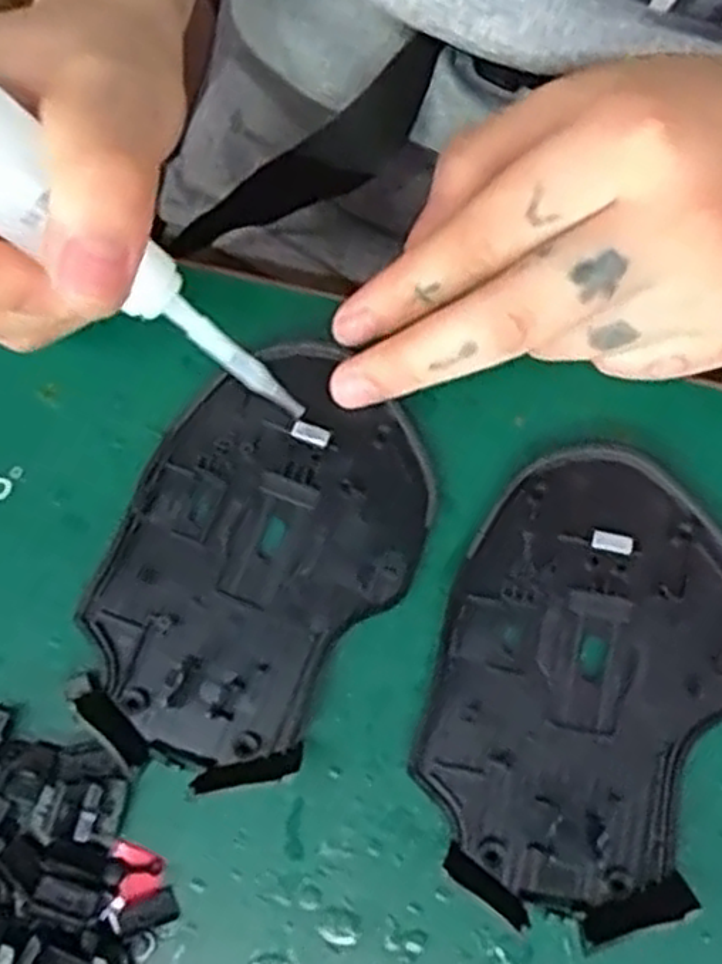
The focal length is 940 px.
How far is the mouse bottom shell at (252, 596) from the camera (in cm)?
24.4
